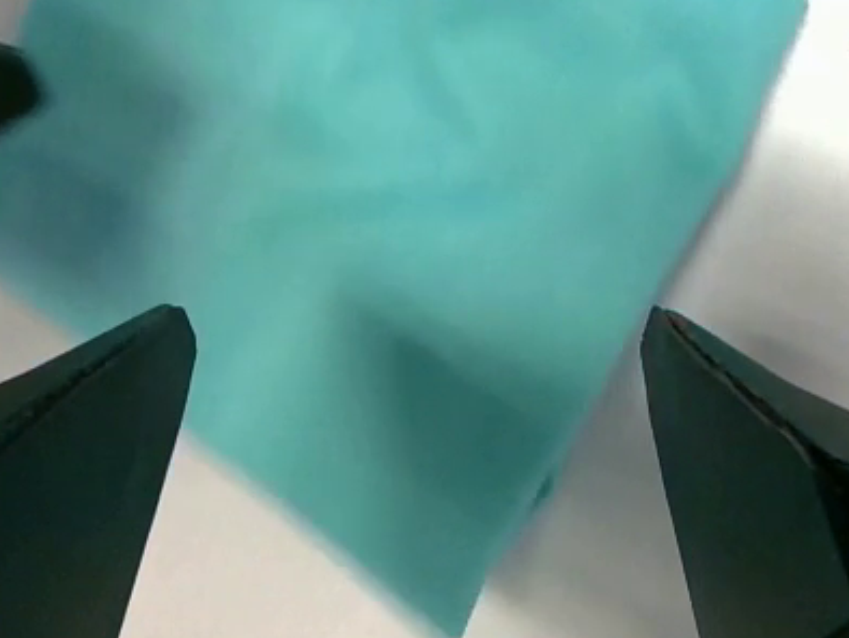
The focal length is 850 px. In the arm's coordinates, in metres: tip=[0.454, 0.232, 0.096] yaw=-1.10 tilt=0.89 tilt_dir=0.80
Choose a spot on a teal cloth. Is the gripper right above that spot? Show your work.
Teal cloth: at (414, 18)
Where the gripper would land: (538, 281)
Gap right in the image ≈ -0.034 m
Gap up in the image ≈ 0.069 m
Image right, in the arm's axes = (cos(yaw), sin(yaw)) = (cos(-1.10), sin(-1.10)) = (0.454, -0.891)
Image up, in the arm's axes = (-sin(yaw), cos(yaw)) = (0.891, 0.454)
Move = gap right × image right + gap up × image up = -0.034 × (0.454, -0.891) + 0.069 × (0.891, 0.454) = (0.046, 0.062) m
Goal = tip + move = (0.454, 0.232) + (0.046, 0.062) = (0.500, 0.294) m
Length of the move = √(0.046² + 0.062²) = 0.077 m
Lined up (within 0.02 m)? 0.077 ≥ 0.02, so no
